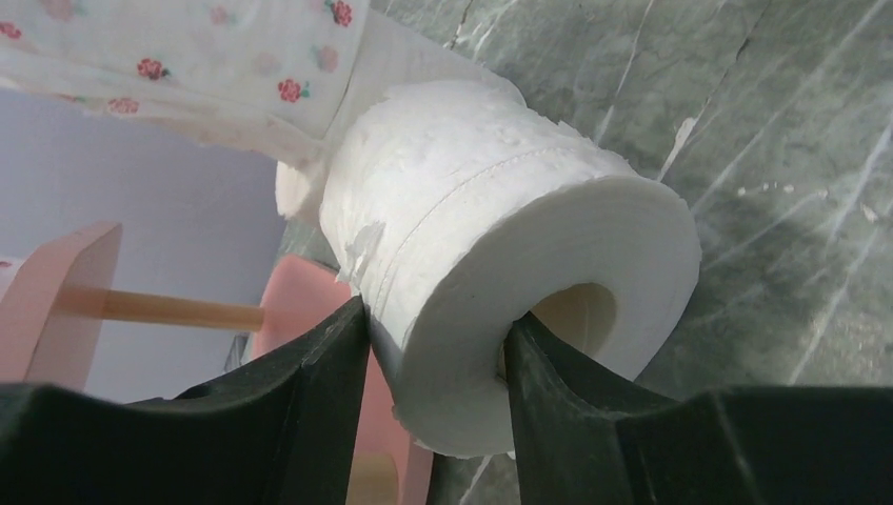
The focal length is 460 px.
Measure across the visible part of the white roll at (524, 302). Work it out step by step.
Actual size ~ 13.7 cm
Endpoints: (326, 184), (639, 371)
Size in pixels = sqrt((639 - 326)**2 + (371 - 184)**2) = 365 px
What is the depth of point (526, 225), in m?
0.104
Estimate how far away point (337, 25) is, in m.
0.178
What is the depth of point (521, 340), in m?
0.109
